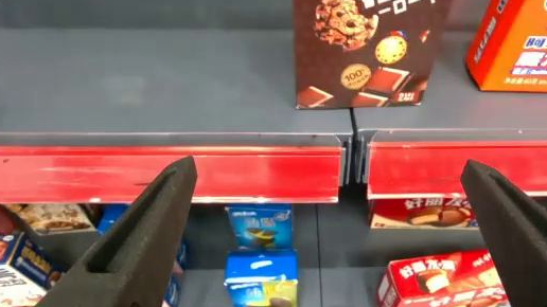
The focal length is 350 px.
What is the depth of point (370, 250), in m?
0.569
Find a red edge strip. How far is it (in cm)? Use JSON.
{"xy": [96, 175], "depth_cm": 22.5}
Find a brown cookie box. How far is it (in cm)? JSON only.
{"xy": [367, 42], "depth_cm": 20.0}
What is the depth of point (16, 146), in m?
0.220
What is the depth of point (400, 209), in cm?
56.5
